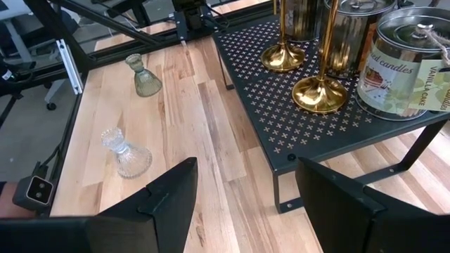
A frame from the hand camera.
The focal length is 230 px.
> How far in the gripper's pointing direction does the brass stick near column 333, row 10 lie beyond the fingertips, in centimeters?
That'd be 14.5 centimeters.
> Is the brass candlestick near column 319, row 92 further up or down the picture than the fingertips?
The brass candlestick near column 319, row 92 is further up in the picture.
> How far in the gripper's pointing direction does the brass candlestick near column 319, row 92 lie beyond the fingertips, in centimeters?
That'd be 18.3 centimeters.
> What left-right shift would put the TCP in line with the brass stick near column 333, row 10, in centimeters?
It comes to 8.8 centimeters right.
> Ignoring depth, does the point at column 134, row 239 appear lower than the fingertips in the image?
Yes.
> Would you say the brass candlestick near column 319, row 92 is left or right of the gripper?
Hmm, right.
